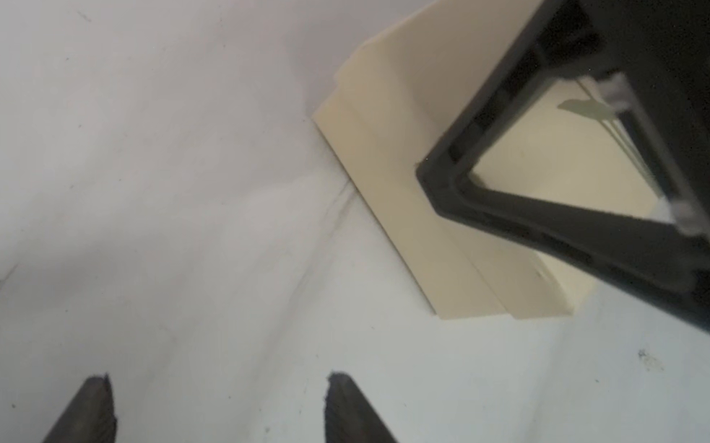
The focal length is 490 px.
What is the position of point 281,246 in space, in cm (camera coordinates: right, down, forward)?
(-2.7, 0.8, 17.6)

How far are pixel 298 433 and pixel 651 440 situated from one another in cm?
13.3

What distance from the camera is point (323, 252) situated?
183 mm

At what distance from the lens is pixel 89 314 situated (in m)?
0.141

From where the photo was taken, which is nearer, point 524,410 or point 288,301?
point 288,301

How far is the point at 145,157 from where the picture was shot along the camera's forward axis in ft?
0.524

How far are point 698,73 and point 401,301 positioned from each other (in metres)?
0.122

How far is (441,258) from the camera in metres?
0.177

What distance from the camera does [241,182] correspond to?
174mm

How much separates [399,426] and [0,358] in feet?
0.413

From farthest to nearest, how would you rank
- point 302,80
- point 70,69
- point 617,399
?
point 617,399
point 302,80
point 70,69

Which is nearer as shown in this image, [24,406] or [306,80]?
[24,406]

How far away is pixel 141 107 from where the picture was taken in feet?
0.535

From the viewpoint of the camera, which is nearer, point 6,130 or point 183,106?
point 6,130

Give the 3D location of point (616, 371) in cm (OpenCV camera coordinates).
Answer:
(9.1, 4.9, 22.6)

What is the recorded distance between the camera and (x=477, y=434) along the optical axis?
0.630 feet

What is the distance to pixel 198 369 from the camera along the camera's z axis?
15.3cm

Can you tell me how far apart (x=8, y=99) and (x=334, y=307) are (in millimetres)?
133

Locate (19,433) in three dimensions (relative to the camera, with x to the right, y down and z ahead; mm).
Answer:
(-92, 56, 127)

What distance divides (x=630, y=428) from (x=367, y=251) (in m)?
0.111

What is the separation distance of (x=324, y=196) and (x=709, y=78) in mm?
122

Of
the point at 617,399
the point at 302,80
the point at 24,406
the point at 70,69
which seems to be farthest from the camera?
the point at 617,399

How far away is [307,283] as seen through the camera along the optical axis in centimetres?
17.7
